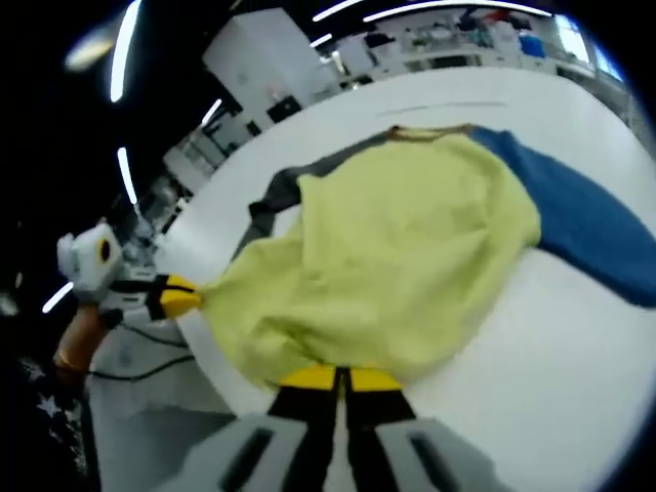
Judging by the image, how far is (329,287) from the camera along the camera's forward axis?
158 mm

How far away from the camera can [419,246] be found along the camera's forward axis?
6.26 inches

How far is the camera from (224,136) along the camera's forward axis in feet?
14.473

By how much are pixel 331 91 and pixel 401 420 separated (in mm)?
3248

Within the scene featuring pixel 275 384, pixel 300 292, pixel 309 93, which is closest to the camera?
pixel 275 384

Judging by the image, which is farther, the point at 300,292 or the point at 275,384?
the point at 300,292

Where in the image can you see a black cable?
[136, 377]

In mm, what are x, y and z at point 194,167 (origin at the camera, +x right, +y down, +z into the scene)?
(-3844, -2637, 4424)

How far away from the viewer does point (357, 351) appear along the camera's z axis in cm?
11.9

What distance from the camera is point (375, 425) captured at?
62 millimetres

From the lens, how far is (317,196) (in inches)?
9.79

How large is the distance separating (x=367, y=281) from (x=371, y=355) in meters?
0.052

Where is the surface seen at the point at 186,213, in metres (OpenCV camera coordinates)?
(-0.936, -0.321, 1.069)

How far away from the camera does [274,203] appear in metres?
0.328

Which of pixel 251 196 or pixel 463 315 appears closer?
pixel 463 315

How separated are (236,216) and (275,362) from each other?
0.390 metres

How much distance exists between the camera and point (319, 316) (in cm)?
13.4

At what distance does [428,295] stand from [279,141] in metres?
0.837
